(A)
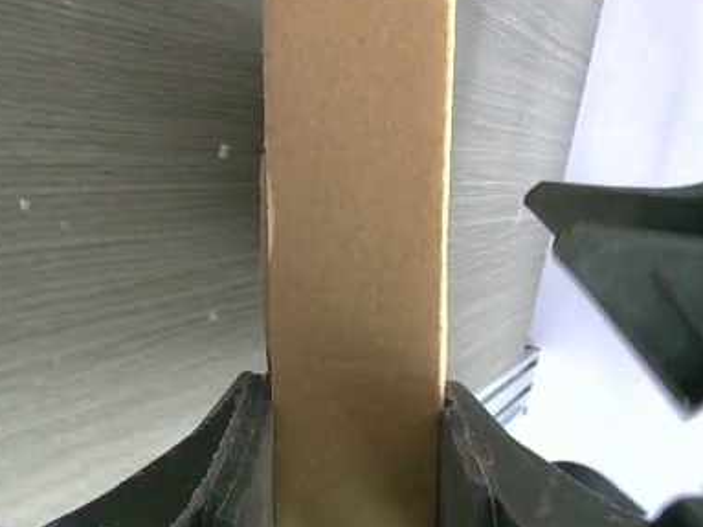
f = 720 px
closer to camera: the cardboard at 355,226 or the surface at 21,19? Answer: I'd say the cardboard at 355,226.
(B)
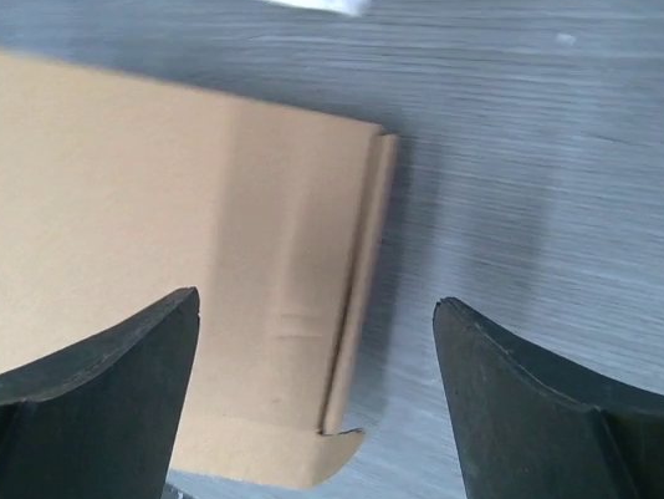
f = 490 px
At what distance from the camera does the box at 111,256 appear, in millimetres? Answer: 219 mm.
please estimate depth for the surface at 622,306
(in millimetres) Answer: 194 mm, roughly.
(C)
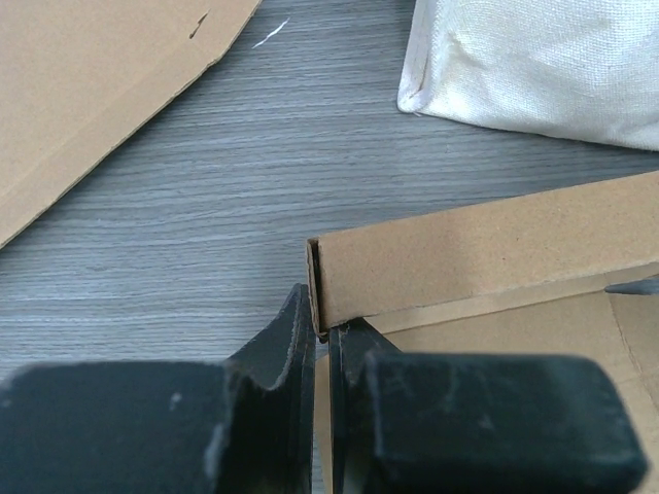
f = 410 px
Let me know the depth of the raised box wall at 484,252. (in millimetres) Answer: Estimated at 100 mm.
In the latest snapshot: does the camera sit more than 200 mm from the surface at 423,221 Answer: no
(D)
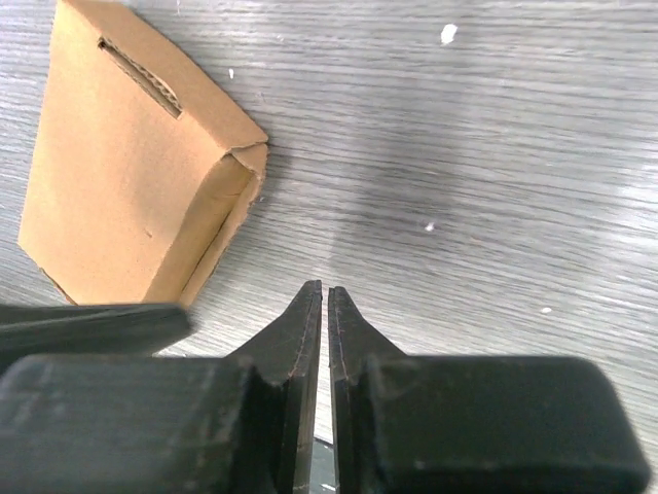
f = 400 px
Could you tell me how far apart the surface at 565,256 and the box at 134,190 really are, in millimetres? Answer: That's roughly 156 mm.
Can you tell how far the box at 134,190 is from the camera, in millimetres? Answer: That's 155 mm.
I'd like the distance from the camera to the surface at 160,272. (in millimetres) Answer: Estimated at 164 mm.
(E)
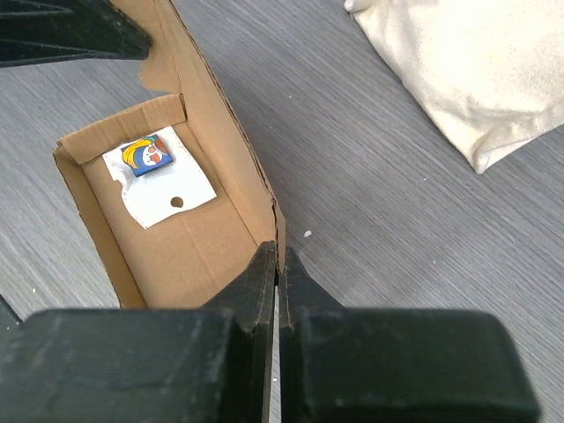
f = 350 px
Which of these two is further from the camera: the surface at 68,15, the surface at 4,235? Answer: The surface at 4,235 is farther.
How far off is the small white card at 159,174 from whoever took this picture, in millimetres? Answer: The camera is 219 mm from the small white card at 159,174.
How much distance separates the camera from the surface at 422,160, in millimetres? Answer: Roughly 224 mm.
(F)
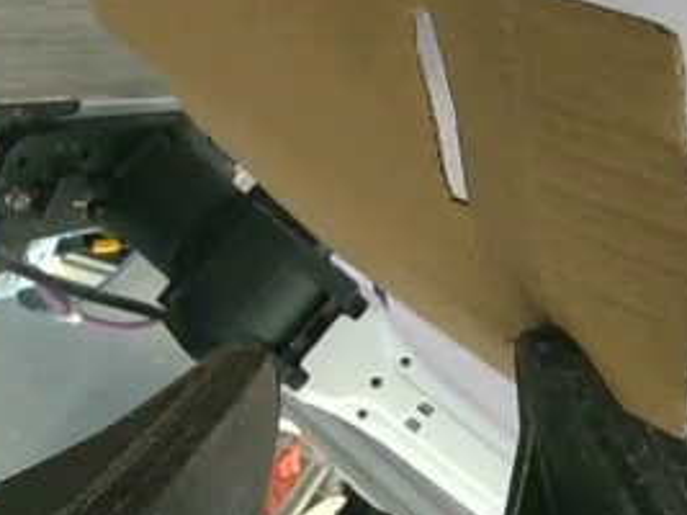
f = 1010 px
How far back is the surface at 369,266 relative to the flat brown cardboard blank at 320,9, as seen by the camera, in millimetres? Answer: by 56 mm
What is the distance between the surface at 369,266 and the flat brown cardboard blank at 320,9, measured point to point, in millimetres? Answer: My estimate is 73 mm.
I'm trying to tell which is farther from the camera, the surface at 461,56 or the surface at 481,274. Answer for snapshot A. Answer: The surface at 481,274 is more distant.
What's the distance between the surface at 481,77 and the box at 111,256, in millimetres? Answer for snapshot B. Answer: ~181 mm
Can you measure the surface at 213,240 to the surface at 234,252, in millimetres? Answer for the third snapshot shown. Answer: I get 12 mm.
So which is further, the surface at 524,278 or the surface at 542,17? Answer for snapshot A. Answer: The surface at 524,278, it's more distant.
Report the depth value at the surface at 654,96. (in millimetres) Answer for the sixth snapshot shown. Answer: Estimated at 114 mm.
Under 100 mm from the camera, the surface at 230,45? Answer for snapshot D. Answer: no
